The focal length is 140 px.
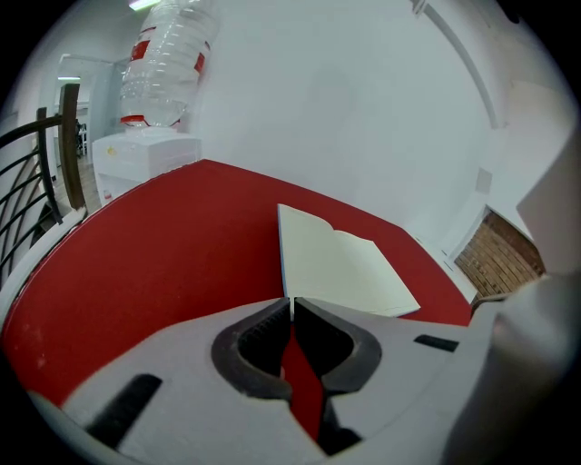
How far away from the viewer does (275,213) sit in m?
0.301

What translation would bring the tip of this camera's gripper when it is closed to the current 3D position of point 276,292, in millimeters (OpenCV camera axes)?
(-25, 17, 39)

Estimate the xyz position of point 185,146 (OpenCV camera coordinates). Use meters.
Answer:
(-0.350, -0.284, 0.345)

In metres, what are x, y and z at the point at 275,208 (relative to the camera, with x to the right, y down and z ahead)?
(-0.037, -0.056, 0.321)

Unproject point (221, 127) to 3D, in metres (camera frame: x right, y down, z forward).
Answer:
(-0.265, -0.396, 0.413)

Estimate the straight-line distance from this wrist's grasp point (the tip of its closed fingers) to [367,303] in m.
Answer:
0.113

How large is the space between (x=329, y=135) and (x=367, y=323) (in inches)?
23.75

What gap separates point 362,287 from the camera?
17.7cm

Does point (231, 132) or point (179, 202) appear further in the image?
point (231, 132)

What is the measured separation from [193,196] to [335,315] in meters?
0.305

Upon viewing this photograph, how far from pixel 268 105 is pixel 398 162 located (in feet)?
2.096

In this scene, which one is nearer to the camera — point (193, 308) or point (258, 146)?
point (193, 308)

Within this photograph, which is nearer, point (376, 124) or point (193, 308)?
point (193, 308)

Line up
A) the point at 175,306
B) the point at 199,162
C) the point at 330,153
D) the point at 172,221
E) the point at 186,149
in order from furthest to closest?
the point at 330,153 > the point at 199,162 > the point at 186,149 > the point at 172,221 > the point at 175,306

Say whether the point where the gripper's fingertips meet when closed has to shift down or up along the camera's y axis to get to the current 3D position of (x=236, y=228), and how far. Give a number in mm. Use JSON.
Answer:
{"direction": "up", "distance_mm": 59}

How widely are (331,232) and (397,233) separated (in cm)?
55.6

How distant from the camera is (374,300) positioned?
0.546 ft

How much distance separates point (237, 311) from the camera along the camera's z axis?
0.270 ft

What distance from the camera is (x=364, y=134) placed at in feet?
1.525

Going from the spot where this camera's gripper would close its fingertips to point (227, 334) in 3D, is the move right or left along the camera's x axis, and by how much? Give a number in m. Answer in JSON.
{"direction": "left", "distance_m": 0.040}

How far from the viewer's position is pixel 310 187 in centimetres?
58.9

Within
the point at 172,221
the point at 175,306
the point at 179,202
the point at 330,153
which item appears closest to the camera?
the point at 175,306

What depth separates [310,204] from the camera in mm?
431

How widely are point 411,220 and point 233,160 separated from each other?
3.609 ft

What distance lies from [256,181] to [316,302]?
430 mm

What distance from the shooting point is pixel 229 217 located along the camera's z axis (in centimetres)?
22.9

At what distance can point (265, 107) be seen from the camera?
0.392 meters
